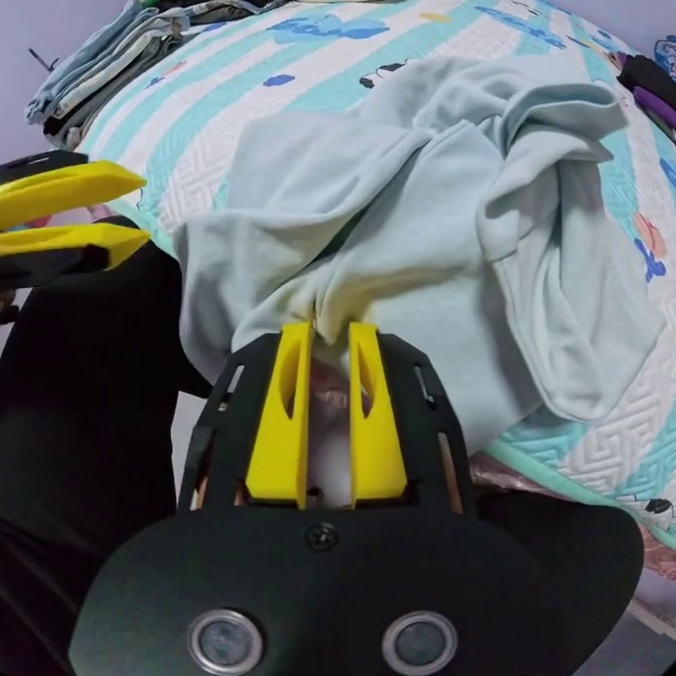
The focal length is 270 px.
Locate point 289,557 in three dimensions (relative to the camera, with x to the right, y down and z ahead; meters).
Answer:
(-0.009, 0.042, 0.042)

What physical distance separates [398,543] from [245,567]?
0.098 ft

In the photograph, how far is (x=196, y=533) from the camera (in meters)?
0.043

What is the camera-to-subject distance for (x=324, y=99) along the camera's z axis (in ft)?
0.681

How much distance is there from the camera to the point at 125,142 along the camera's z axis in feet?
0.851

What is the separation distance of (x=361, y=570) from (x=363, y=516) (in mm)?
12

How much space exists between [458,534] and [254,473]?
0.162 ft

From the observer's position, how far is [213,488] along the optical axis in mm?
58

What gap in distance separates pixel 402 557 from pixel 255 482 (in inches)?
1.49

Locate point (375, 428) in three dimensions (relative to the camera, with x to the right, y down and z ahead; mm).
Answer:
(11, 26, 75)

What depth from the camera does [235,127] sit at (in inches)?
8.73

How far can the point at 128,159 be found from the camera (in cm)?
25.8

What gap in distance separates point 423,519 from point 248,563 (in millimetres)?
36

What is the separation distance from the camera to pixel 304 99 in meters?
0.212

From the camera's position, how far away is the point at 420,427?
0.075 m

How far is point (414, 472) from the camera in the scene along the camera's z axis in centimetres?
6.4

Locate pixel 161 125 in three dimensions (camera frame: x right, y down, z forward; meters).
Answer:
(-0.235, -0.283, 0.249)

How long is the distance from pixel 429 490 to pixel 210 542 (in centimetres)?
5.1
